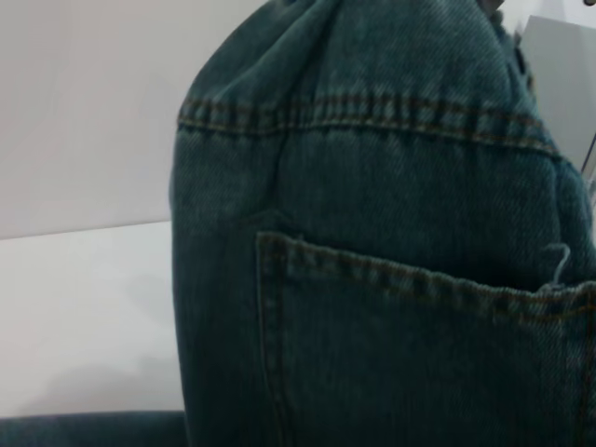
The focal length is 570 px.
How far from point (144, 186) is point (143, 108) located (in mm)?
85

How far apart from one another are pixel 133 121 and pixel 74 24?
113 millimetres

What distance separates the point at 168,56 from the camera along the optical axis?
56.3 cm

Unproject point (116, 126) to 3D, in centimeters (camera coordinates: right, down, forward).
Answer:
(-16.4, -9.3, 53.8)

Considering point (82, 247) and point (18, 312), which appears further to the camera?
point (82, 247)

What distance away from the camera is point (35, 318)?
361 millimetres

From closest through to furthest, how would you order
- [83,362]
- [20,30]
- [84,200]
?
1. [83,362]
2. [20,30]
3. [84,200]

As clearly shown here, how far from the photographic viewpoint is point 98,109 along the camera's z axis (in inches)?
20.12

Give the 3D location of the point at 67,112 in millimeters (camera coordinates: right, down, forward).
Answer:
(-189, -96, 484)

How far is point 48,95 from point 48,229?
12.0 centimetres

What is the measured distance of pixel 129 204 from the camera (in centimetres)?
59.0

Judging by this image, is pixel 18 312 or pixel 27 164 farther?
pixel 27 164

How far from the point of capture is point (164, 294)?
0.45m

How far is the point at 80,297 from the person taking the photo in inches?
15.97

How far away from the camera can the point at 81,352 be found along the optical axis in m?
0.34

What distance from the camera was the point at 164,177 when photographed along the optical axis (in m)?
0.62

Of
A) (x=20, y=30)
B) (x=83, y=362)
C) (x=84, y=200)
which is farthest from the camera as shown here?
(x=84, y=200)

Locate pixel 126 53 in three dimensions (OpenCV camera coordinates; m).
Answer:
(-0.149, -0.155, 0.517)

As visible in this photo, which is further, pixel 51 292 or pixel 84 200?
pixel 84 200

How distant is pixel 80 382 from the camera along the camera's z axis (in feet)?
1.01

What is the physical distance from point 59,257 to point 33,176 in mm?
72

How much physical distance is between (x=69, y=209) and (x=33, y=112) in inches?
3.95

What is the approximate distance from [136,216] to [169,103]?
0.12m
